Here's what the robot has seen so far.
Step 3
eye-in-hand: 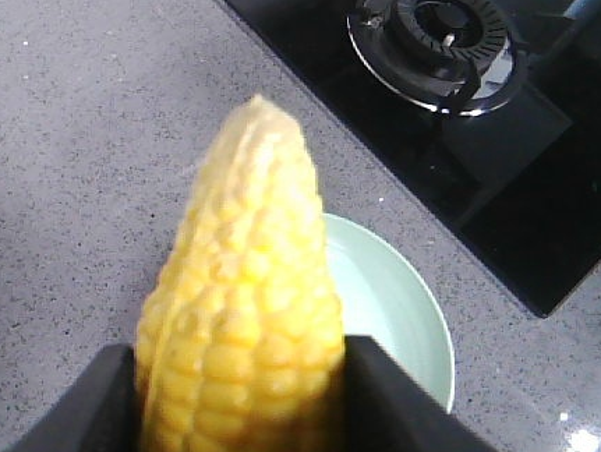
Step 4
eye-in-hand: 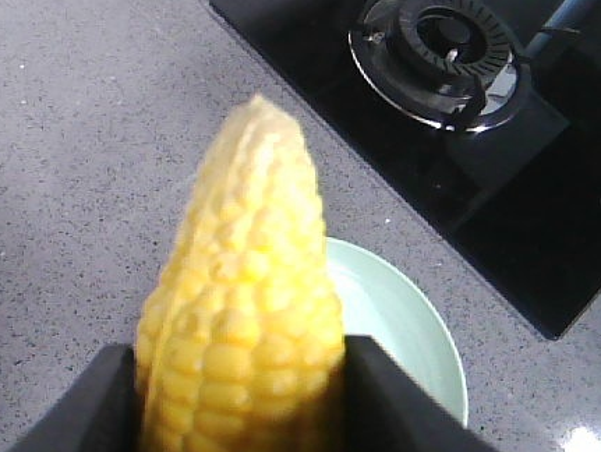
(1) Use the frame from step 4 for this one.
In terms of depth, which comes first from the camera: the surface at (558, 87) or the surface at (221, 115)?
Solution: The surface at (221, 115)
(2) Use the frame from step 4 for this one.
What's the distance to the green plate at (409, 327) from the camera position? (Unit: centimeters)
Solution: About 48.7 cm
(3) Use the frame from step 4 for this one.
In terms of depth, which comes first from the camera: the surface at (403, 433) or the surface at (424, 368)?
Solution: The surface at (403, 433)
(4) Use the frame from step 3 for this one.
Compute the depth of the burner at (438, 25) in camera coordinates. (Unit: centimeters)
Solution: About 63.0 cm
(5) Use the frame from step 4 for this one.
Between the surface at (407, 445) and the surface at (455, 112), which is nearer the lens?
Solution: The surface at (407, 445)
